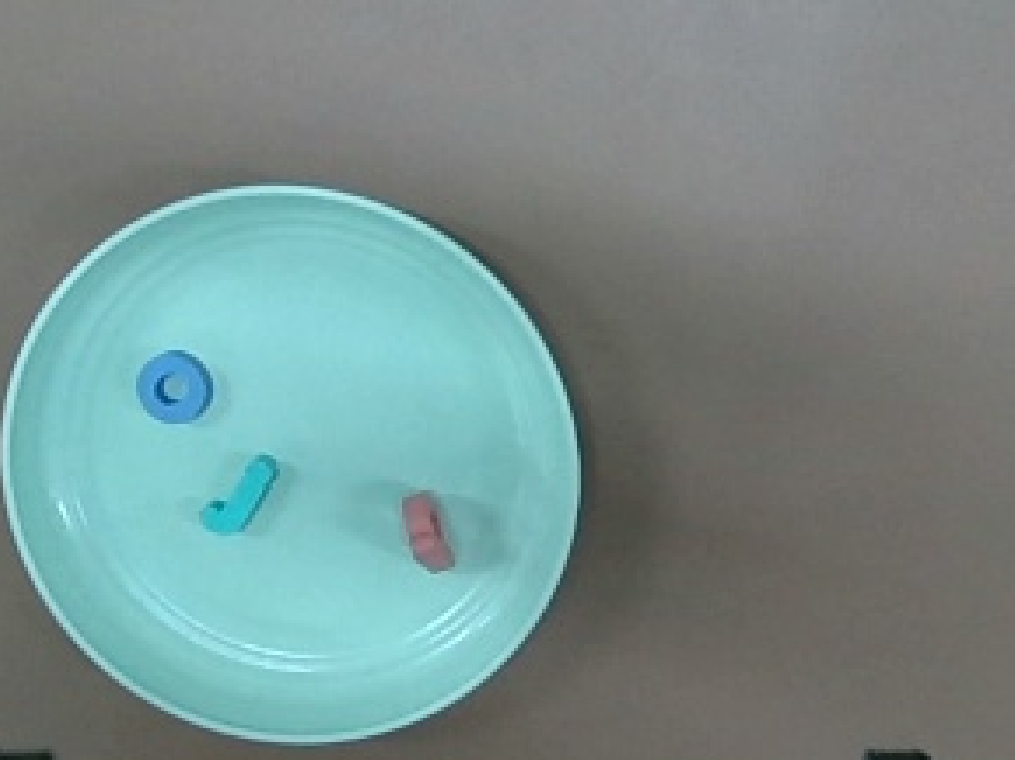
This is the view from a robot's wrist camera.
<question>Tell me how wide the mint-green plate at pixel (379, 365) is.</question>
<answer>19.8 centimetres</answer>
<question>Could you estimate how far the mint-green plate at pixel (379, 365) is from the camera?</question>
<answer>47.7 centimetres</answer>
